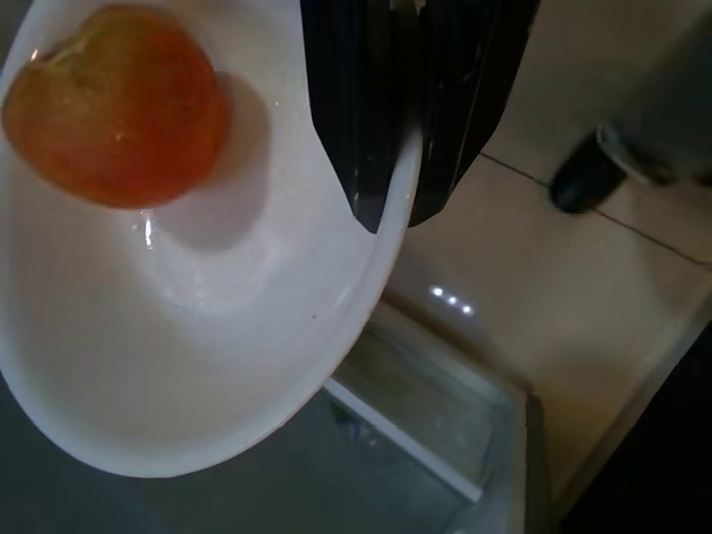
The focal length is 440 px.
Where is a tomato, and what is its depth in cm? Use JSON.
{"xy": [110, 106], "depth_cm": 10.7}
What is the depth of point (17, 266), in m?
0.15
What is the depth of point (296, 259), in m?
0.13
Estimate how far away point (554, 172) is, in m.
0.54
